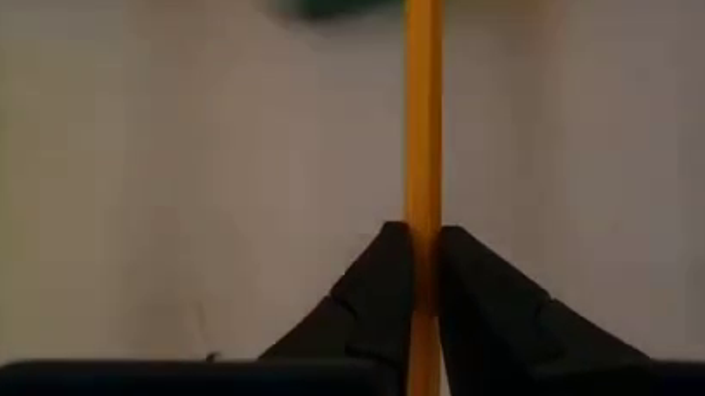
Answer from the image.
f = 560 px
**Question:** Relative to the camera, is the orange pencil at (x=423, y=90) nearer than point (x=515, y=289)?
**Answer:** no

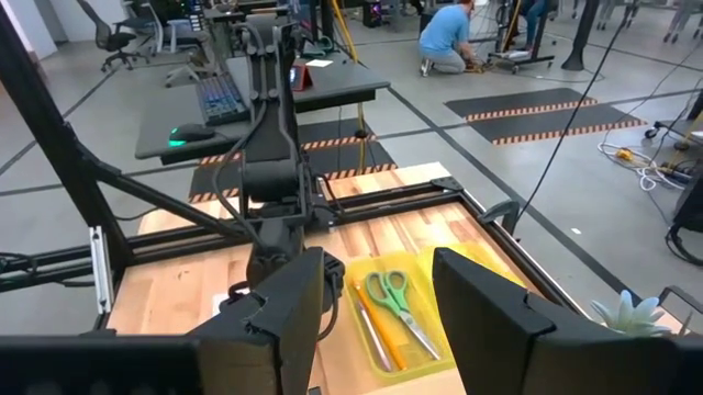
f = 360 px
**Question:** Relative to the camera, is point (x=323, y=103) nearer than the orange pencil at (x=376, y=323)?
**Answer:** no

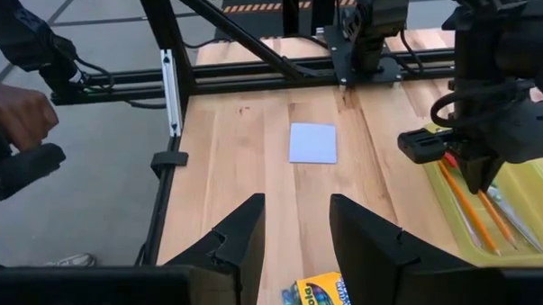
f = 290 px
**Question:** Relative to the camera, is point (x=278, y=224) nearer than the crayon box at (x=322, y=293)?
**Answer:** no

